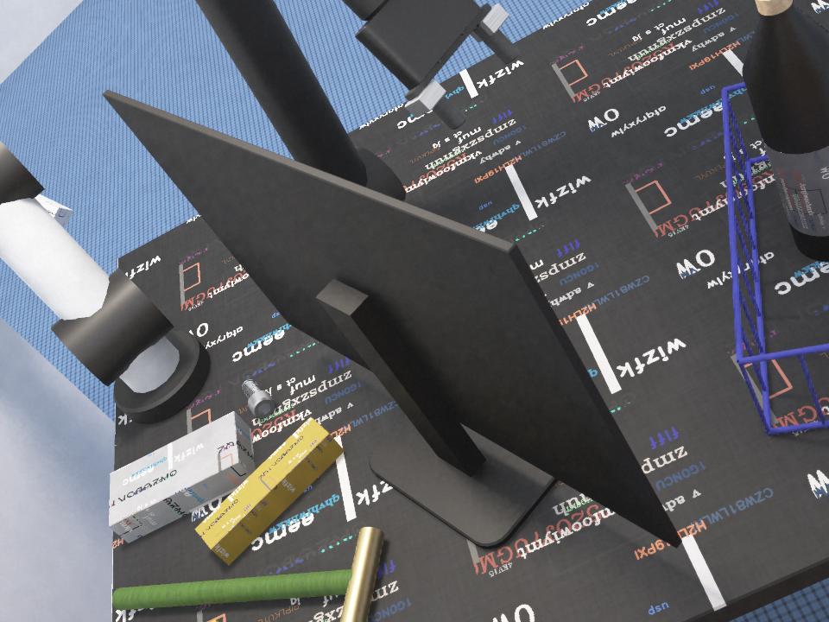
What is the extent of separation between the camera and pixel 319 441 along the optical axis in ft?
4.102

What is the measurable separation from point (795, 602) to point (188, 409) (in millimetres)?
895

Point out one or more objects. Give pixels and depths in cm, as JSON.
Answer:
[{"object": "bolt", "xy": [258, 399], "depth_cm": 135.7}, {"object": "hammer", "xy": [273, 586], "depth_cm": 116.0}]

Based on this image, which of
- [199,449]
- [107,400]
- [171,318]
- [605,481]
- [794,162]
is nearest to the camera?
[605,481]

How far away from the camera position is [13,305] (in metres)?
3.128

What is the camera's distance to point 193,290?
1635 mm

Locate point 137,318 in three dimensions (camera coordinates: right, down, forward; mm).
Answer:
(-350, 9, 1390)

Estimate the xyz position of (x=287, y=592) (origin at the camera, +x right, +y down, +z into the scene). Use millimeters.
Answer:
(-133, 294, 1152)

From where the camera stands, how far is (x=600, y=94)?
59.11 inches

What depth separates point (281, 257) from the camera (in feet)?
3.670

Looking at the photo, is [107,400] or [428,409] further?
[107,400]

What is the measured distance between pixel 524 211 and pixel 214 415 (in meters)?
0.479

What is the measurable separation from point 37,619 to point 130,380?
385mm

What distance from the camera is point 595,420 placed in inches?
32.08

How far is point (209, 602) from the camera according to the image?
3.938ft

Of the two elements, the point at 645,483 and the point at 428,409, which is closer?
the point at 645,483

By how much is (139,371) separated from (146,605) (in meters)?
0.325

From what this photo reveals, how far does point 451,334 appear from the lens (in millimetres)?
906
